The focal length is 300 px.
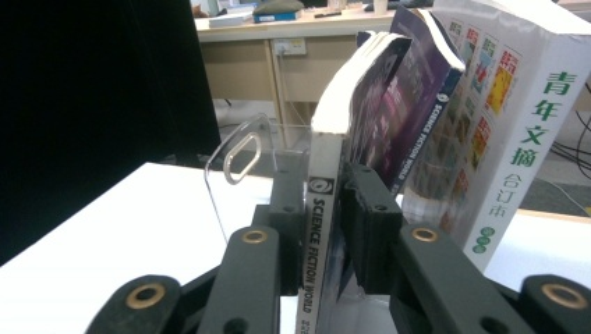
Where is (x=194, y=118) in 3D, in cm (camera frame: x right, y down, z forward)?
(-51.1, -24.7, 153.6)

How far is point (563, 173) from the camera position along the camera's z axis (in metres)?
1.457

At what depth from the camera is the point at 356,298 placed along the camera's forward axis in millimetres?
316

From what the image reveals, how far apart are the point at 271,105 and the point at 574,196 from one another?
1982mm

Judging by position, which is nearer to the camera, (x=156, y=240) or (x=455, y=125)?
(x=455, y=125)

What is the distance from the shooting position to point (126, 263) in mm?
393

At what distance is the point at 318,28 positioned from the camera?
1.437 metres

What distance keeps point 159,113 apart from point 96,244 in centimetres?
124.7

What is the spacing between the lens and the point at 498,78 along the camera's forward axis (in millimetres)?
158

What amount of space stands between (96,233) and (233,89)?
1.480m

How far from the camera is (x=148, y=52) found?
1.360 m

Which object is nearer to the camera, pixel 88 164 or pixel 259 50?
pixel 88 164

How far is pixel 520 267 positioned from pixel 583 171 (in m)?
1.613

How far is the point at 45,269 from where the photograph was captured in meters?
0.401

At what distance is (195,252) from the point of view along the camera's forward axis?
0.397 meters

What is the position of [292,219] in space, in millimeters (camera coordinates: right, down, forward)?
(-1, 13, 74)

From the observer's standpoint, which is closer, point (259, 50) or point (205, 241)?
point (205, 241)
